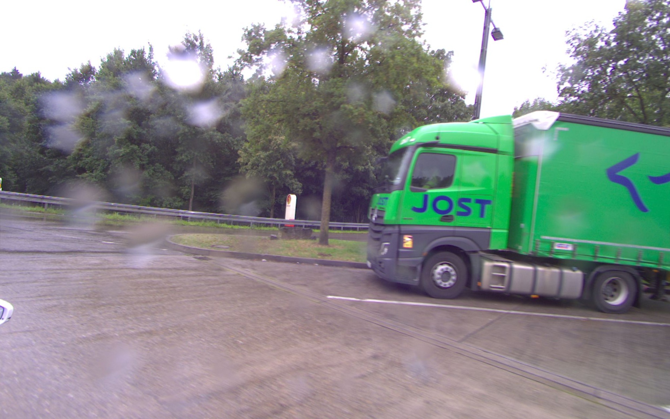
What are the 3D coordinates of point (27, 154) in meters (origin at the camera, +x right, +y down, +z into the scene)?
(-28.83, -5.76, 32.13)

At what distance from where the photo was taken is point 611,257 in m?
7.46

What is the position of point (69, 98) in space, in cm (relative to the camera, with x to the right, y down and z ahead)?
(-2611, -1126, 3364)

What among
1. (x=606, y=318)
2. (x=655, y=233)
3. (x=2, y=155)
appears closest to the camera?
(x=606, y=318)

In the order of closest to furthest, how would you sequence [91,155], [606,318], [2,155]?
1. [606,318]
2. [2,155]
3. [91,155]

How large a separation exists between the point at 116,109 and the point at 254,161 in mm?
13421

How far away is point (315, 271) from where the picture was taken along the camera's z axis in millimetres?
8824

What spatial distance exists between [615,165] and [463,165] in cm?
332

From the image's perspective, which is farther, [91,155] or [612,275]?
[91,155]

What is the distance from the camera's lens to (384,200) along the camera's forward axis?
758 cm

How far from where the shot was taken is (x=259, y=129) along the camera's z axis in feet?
39.8

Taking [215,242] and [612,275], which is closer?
[612,275]

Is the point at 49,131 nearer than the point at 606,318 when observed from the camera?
No

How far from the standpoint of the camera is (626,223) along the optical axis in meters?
7.41

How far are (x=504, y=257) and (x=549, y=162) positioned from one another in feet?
7.04

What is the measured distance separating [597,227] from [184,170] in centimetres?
3553

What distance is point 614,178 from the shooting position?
289 inches

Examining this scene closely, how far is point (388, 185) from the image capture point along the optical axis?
24.5 ft

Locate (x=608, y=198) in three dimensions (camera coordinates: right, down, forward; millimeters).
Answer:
(5793, -408, 7350)

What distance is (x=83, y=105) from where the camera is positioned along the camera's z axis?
34.0m

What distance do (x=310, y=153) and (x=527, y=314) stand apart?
831 centimetres

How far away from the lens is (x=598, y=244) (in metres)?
7.38

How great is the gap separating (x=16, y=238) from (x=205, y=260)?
14.8ft
